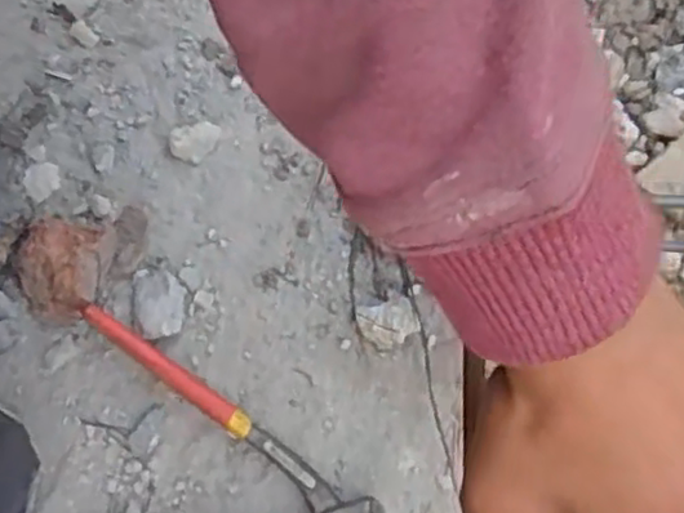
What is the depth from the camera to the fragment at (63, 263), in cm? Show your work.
Opposite edges: (10, 260), (111, 260)
True size across the view: about 6.4 cm
Apparent size = 111 - 10 = 101 px
Focal length: about 810 px
Depth = focal length * true size / apparent size = 810 * 6.4 / 101 = 51.3 cm
